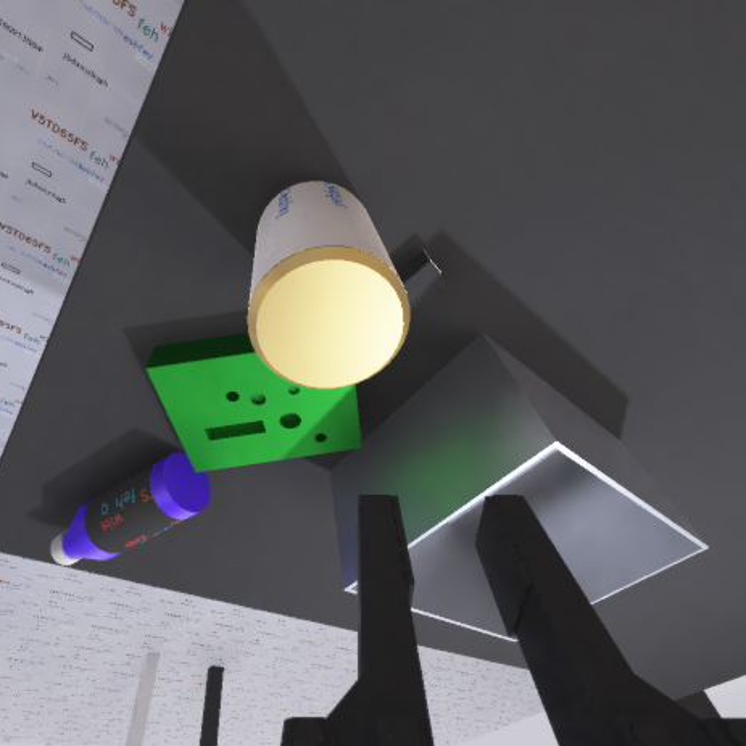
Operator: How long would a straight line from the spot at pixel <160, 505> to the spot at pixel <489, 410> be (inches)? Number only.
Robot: 10
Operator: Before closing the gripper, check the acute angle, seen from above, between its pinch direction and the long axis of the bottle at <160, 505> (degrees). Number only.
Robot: 33
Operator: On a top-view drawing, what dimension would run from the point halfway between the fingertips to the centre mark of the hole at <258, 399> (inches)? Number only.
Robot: 5
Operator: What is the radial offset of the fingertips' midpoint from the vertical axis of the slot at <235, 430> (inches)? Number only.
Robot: 6
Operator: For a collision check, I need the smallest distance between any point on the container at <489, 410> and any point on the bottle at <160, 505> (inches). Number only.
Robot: 4
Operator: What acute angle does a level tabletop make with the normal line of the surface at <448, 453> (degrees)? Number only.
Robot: 0
